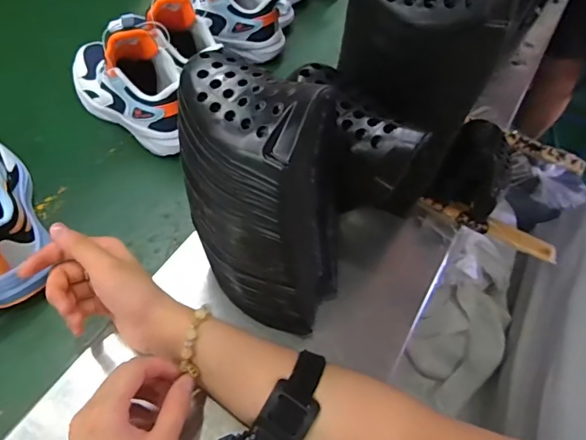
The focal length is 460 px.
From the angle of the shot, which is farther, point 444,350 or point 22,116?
point 444,350

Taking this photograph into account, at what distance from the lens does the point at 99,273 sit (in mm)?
334

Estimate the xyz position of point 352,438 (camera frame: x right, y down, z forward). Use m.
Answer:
(0.040, 0.149, 0.329)

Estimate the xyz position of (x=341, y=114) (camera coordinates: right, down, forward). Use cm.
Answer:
(3.5, -8.0, 33.9)

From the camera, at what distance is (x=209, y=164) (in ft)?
1.031

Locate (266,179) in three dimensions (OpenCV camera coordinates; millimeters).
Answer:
(-18, -27, 297)

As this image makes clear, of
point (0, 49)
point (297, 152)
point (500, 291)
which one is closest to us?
point (297, 152)

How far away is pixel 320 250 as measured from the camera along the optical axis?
388 millimetres

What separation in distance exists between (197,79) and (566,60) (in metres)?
1.206

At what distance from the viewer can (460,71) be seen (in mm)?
352

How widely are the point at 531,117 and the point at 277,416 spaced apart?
134.5cm

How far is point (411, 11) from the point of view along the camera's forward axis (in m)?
0.339

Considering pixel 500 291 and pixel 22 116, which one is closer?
pixel 22 116

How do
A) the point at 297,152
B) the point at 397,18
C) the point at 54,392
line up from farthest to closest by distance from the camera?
the point at 54,392 → the point at 397,18 → the point at 297,152

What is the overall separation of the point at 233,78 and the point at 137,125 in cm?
27.3

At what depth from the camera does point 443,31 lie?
33.5 cm

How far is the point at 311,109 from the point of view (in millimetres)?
281

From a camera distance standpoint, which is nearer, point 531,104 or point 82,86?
point 82,86

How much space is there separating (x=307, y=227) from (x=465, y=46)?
0.588ft

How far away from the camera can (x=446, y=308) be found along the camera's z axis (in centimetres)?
96.2

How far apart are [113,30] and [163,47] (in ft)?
0.206

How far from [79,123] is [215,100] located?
0.373 meters

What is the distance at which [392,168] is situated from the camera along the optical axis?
338mm
